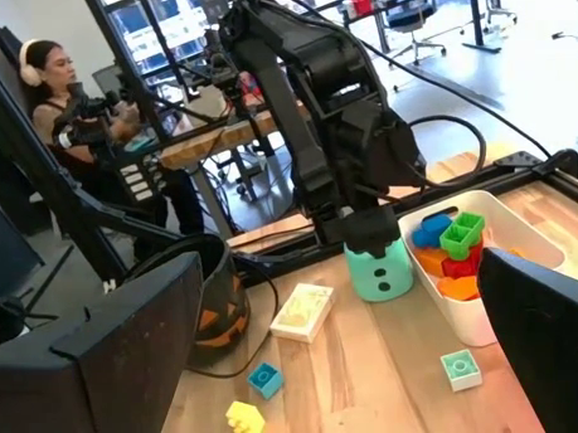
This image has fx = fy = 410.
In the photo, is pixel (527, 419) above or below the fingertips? Below
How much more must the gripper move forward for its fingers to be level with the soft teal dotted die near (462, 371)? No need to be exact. Around 24 cm
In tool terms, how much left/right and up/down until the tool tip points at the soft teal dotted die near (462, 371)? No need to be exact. Right: 15 cm and down: 26 cm
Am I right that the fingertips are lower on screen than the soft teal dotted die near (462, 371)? No
